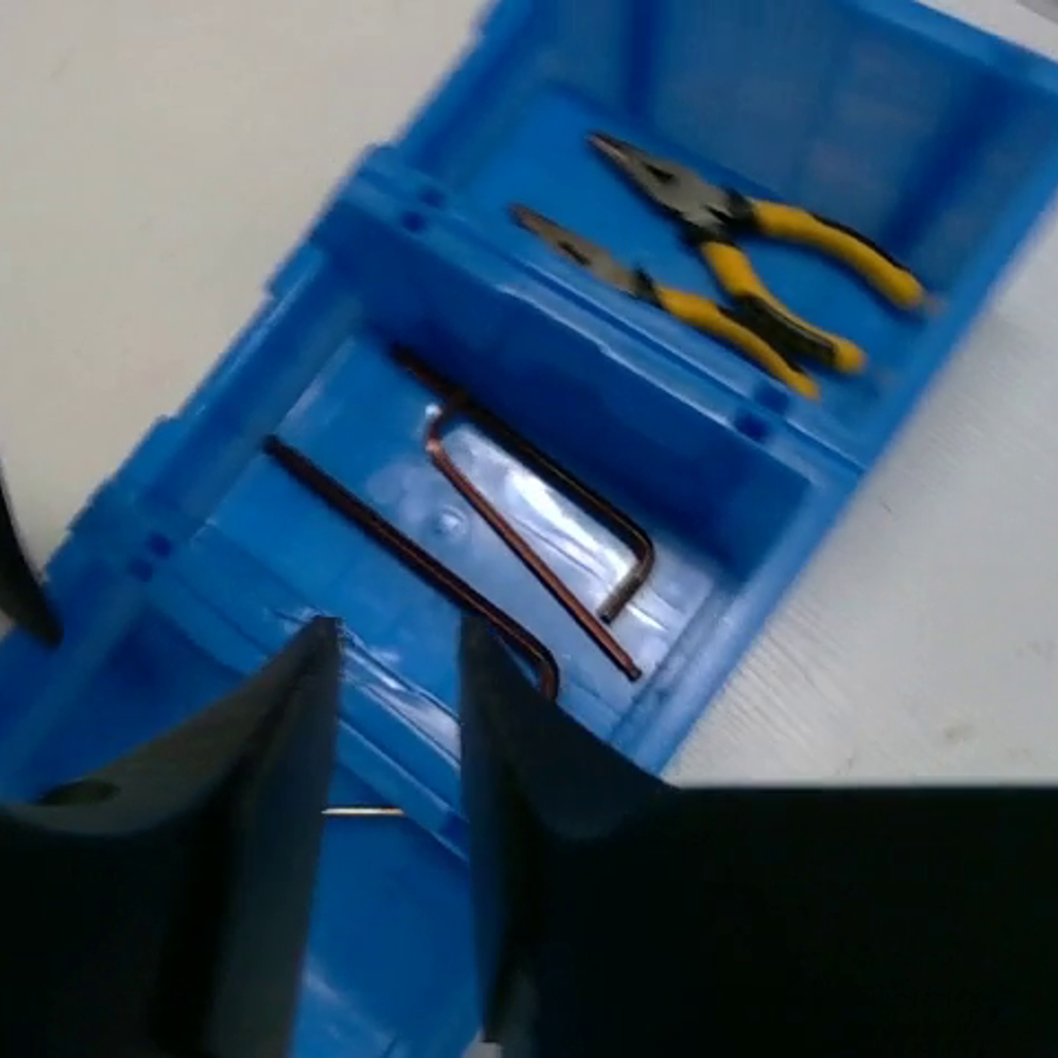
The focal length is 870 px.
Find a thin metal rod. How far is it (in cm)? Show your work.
Pixel: (342, 501)
Edges: (276, 437), (559, 682)
Span in pixels = √((559 − 276)² + (682 − 437)²) = 374 px
Actual span ≈ 17.0 cm
Depth = focal length × actual span ÷ span in pixels = 870 × 17.0 ÷ 374 = 39.5 cm
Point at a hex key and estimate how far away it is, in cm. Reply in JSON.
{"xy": [430, 380], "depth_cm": 39.9}
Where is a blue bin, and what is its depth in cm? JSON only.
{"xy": [882, 115], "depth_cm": 32.3}
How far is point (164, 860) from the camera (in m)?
0.056
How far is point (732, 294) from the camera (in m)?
0.378
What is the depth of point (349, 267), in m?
0.369
